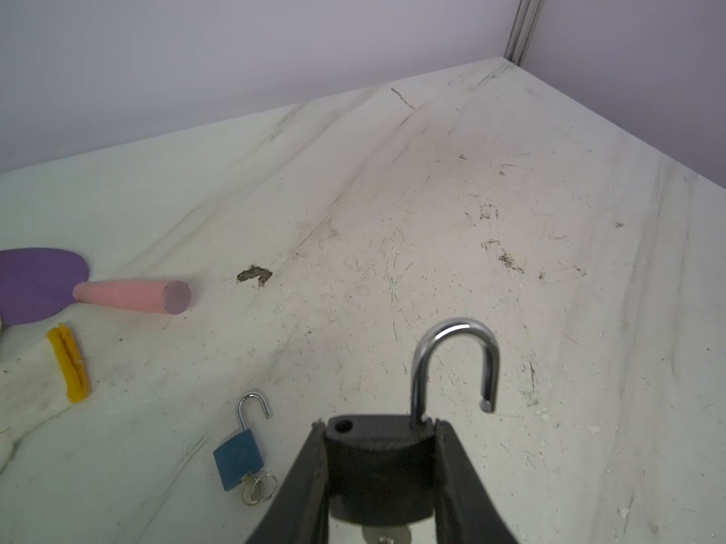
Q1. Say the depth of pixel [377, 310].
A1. Around 10.9 inches.

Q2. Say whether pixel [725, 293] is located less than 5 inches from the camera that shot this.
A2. No.

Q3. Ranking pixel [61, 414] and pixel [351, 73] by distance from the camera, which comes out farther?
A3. Pixel [351, 73].

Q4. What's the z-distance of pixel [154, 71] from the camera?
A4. Around 16.0 inches.

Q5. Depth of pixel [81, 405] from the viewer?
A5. Around 9.4 inches.

